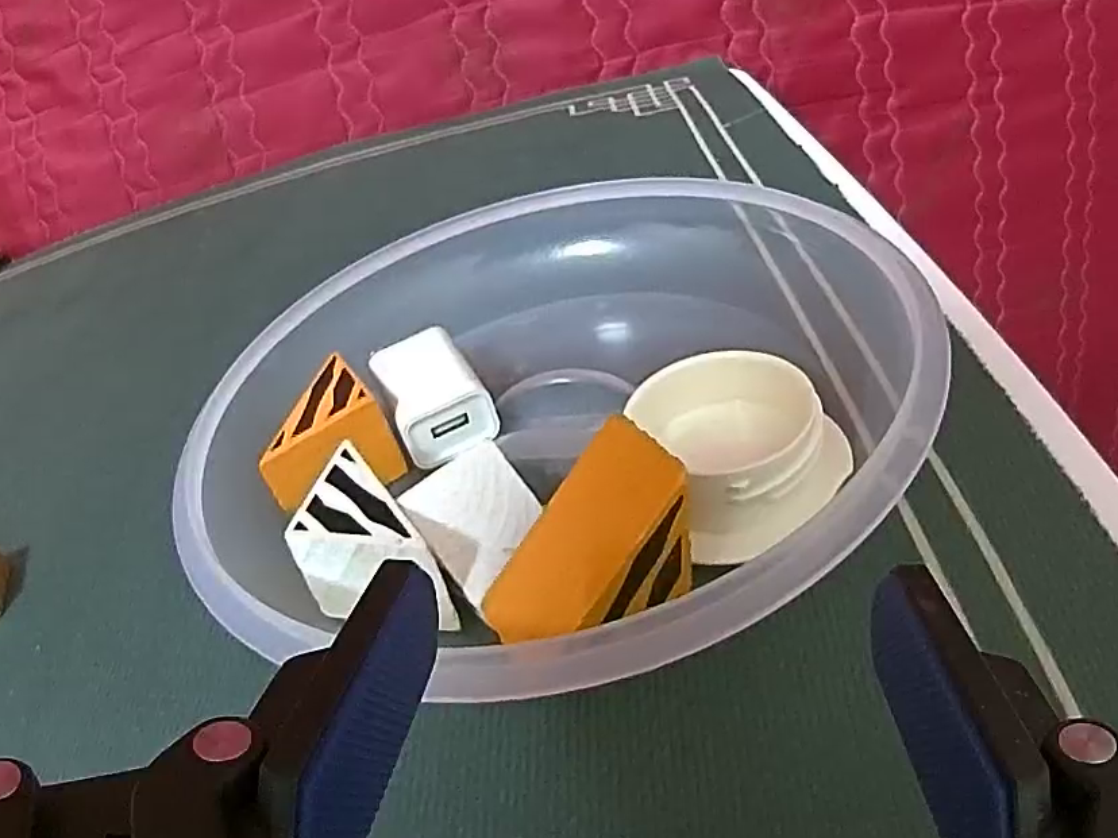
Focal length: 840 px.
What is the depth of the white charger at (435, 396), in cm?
25.6
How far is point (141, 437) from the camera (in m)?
0.301
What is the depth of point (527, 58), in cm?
58.5
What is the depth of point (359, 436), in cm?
23.3
